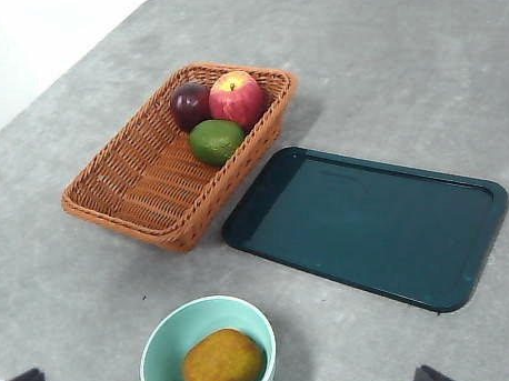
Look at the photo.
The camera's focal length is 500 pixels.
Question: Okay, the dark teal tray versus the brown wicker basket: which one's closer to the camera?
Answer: The dark teal tray.

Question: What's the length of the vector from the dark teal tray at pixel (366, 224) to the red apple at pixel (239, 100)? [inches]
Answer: It comes to 9 inches.

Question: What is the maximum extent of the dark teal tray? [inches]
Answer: Best guess, 11 inches.

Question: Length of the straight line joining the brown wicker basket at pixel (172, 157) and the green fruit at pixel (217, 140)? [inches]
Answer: approx 4 inches

